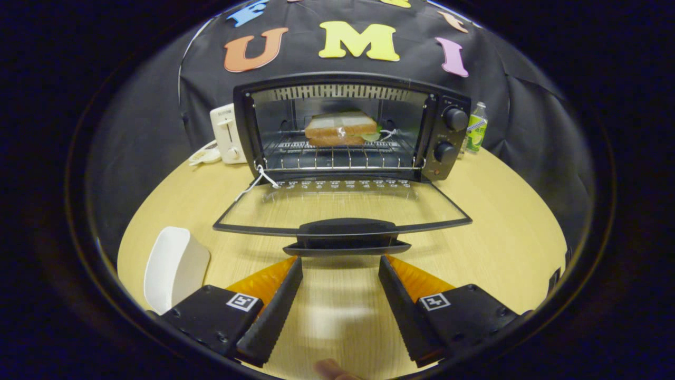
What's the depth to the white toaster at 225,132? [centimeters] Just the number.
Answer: 25.9
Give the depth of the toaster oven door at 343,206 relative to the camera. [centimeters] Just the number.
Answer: 23.0
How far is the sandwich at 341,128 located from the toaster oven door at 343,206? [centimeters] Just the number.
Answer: 11.7
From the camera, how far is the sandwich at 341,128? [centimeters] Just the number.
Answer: 20.8
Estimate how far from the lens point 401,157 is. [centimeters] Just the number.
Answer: 26.1
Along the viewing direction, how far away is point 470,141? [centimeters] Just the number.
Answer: 38.1
